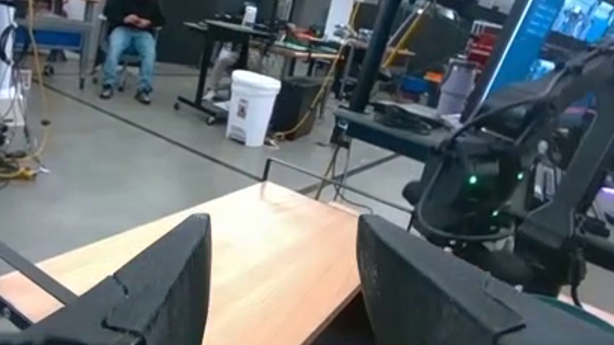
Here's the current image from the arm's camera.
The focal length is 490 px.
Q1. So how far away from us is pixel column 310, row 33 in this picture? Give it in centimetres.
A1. 496 cm

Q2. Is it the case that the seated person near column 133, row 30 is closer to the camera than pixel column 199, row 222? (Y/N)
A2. N

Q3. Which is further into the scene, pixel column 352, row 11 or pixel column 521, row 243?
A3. pixel column 352, row 11

